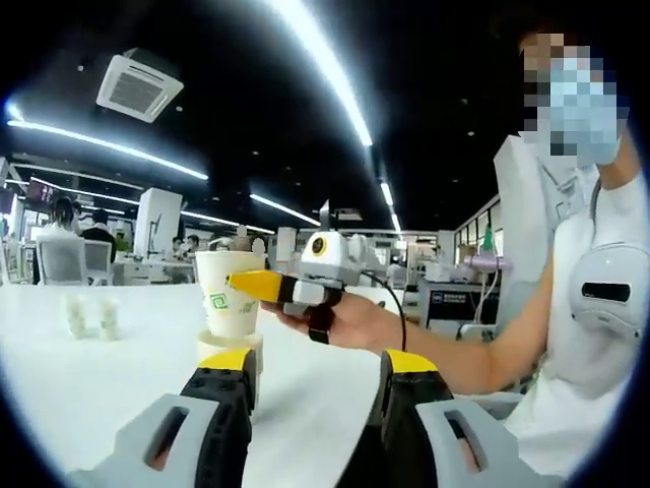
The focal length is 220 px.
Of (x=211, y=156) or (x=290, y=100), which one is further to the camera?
(x=211, y=156)

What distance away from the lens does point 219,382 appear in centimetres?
6.8

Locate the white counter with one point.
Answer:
(112,382)

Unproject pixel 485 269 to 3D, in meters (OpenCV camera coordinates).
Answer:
(1.922, 0.182, 1.994)

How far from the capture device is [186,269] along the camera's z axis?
2.949m

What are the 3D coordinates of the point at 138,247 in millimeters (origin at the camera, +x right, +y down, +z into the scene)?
(-4498, -169, 3822)

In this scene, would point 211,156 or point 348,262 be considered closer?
point 348,262

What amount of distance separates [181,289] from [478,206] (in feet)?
19.248

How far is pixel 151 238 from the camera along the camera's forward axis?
310.3 cm

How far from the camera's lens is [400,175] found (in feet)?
11.876

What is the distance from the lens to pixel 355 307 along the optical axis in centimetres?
27.7

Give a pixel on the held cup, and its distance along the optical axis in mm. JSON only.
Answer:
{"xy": [230, 295], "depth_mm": 191}

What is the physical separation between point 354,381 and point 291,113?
2.818m

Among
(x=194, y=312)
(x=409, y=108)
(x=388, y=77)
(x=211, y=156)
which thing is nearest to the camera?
(x=194, y=312)

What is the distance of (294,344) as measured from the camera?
1.594 feet

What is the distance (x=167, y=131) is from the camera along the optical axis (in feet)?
7.317

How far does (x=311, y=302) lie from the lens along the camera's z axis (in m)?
0.224

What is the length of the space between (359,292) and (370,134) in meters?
2.069

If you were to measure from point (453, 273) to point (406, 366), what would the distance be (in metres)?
3.001
